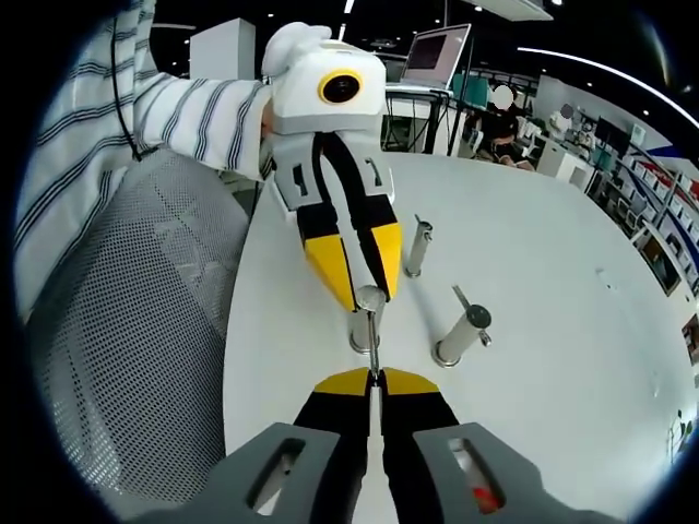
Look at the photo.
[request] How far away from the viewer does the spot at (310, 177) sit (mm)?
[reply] 136 mm from the camera.
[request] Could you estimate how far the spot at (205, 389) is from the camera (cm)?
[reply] 15.5 cm, roughly.
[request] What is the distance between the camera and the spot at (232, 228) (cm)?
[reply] I'd estimate 26.6 cm.
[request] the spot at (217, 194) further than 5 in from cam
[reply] Yep.
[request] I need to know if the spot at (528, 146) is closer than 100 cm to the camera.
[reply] Nope.
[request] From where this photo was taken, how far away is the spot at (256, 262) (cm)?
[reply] About 24.1 cm.
